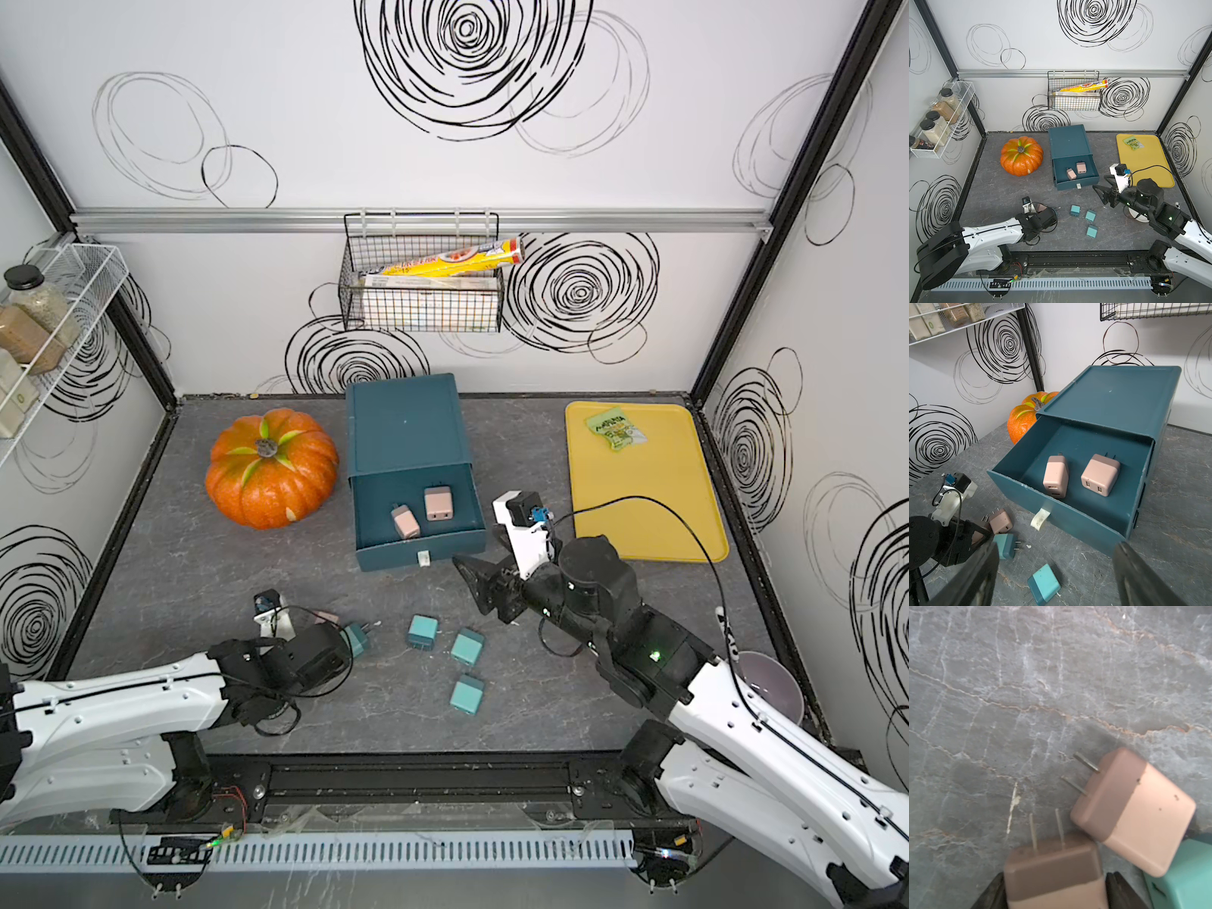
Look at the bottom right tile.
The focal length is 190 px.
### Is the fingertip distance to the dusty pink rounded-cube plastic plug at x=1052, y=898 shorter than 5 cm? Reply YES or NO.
YES

